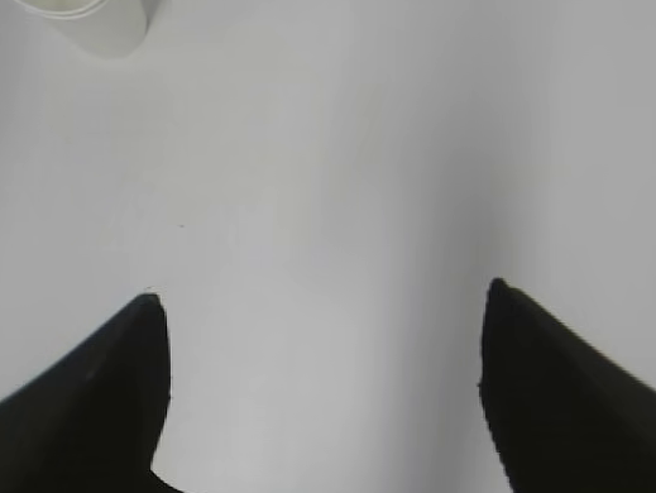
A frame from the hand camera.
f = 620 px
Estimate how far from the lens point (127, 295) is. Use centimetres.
About 43.5 centimetres.
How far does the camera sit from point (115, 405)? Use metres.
About 0.093 metres.
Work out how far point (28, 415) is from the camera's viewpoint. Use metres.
About 0.079 metres.
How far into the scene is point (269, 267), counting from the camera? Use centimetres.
About 43.7 centimetres.
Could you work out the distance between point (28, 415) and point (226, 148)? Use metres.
About 0.379 metres.
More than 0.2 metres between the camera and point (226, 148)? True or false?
True.
